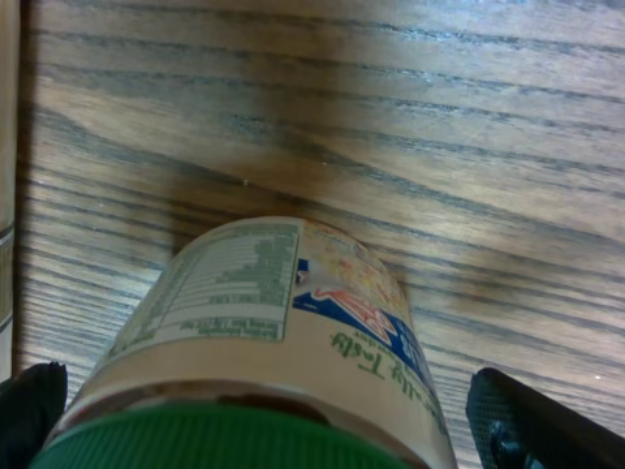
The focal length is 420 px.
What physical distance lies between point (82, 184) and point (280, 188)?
1.99 inches

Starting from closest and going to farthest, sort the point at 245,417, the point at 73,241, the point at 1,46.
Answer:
the point at 245,417, the point at 1,46, the point at 73,241

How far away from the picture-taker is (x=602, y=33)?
3.46 inches

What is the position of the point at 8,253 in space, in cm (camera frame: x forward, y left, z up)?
(10.0, 7.7, -0.5)

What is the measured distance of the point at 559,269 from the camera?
0.357 ft

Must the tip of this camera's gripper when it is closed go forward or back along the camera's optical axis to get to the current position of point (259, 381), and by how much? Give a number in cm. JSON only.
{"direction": "back", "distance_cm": 3.6}

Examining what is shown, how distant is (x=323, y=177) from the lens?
0.329 feet

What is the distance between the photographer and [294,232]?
96 mm

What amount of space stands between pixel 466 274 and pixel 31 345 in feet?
0.422

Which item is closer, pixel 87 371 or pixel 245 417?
pixel 245 417

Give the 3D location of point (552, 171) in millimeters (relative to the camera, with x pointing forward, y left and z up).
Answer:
(99, -53, 14)

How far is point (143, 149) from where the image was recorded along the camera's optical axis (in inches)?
3.84

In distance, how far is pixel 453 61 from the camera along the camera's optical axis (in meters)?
0.090

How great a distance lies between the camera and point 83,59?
8.9cm

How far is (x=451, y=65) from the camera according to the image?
90 millimetres

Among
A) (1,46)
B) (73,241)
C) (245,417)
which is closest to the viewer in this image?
(245,417)

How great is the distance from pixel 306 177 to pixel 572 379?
0.302 feet

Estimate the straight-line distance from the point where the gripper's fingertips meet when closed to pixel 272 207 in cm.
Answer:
4.2

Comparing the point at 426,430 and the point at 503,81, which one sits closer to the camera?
the point at 426,430

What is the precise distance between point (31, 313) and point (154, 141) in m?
0.068

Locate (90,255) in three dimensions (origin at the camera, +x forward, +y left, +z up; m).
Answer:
(0.110, 0.061, -0.006)

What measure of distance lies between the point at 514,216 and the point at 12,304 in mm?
134

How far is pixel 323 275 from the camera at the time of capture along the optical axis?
8.4 cm

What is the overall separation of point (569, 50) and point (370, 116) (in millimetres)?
40

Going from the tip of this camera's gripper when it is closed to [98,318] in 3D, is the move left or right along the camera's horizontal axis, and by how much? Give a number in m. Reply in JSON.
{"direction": "left", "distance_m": 0.053}

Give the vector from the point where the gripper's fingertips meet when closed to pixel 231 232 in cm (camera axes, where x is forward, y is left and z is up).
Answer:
(0.3, 0.9, 3.5)
